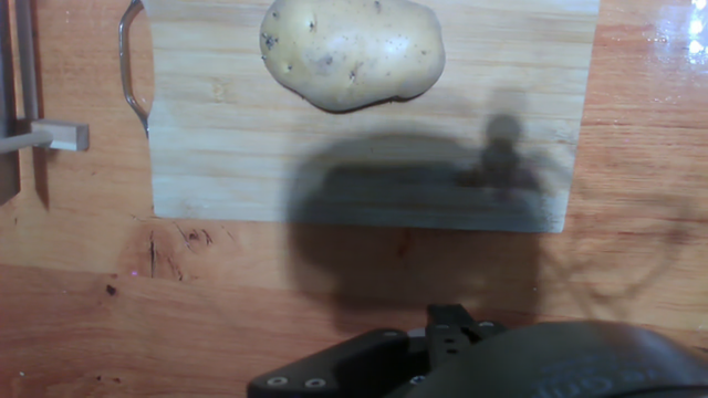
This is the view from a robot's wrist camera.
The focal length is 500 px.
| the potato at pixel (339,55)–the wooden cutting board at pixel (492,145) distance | 148 mm. |
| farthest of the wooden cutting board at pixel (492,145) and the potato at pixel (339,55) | The wooden cutting board. |
